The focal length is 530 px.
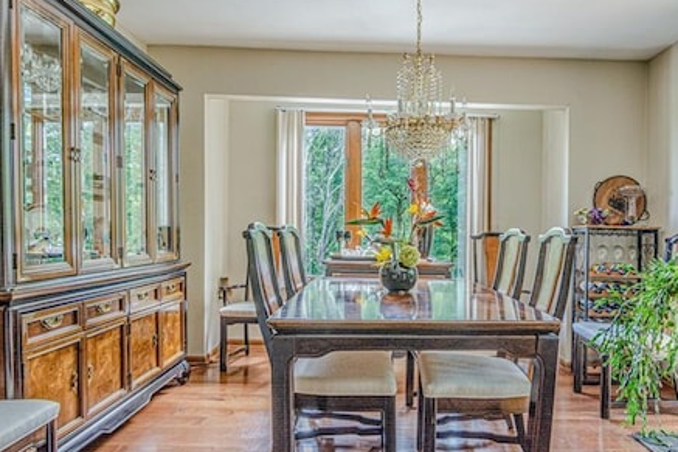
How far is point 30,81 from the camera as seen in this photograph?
2.46 m

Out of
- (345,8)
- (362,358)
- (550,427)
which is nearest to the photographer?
(550,427)

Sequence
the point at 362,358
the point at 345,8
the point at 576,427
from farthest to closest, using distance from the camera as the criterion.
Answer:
the point at 345,8 > the point at 576,427 > the point at 362,358

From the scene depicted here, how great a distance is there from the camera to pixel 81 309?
105 inches

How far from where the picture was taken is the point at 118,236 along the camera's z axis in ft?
10.4

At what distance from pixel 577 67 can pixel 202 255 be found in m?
3.54

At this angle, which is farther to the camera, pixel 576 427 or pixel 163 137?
pixel 163 137

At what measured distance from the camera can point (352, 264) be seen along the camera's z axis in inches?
175

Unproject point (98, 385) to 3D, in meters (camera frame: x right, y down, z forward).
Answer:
(-1.21, 0.82, 2.83)

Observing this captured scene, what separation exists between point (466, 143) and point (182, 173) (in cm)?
268

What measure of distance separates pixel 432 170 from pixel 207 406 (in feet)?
10.2

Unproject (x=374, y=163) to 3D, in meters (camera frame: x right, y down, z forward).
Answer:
(0.38, -0.63, 5.36)

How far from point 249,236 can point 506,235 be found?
68.4 inches

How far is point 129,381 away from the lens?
10.3 ft

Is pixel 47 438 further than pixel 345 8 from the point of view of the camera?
No

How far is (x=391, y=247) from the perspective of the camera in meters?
2.91

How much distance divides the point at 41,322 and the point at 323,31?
8.82 feet

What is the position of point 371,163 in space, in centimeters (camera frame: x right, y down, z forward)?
(34, -63, 537)

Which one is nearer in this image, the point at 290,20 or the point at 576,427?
the point at 576,427

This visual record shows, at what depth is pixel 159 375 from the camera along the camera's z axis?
3564mm

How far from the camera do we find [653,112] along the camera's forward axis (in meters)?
4.15

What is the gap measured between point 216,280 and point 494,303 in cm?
316

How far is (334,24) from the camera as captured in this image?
3793 mm
